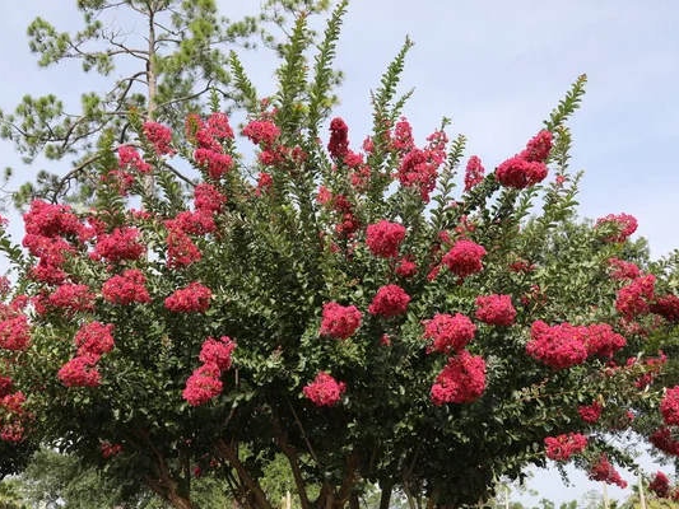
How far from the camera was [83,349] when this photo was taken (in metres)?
5.74

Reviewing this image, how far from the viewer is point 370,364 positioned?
5743mm

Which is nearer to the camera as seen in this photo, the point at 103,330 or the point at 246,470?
the point at 103,330

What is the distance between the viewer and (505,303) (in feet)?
17.6

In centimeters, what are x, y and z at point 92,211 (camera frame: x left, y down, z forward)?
(249, -43, 698)

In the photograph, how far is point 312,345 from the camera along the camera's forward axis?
6.00m

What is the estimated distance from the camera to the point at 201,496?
826 inches

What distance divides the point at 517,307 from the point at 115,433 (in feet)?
13.2

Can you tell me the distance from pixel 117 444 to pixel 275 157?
339 centimetres

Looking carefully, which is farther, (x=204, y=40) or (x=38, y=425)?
(x=204, y=40)

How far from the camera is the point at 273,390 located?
667cm

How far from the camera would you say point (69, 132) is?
15.9 m

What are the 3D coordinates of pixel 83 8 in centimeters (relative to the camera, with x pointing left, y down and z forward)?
(587, -565, 1591)

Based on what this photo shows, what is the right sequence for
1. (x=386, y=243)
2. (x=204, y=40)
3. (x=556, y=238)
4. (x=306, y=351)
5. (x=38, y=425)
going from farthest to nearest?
(x=204, y=40), (x=556, y=238), (x=38, y=425), (x=306, y=351), (x=386, y=243)

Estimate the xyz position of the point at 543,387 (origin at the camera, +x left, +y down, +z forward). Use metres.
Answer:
(-1.80, 1.18, 6.15)

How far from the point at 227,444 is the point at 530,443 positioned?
3110 millimetres

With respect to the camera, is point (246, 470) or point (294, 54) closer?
point (294, 54)

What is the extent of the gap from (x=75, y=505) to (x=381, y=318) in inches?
815

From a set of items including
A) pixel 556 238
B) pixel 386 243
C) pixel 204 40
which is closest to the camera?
pixel 386 243

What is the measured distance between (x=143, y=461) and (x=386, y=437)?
2539 mm

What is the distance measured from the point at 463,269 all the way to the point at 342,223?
1.47 m

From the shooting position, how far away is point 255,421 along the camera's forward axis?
284 inches

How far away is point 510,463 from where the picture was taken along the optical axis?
6.56 meters
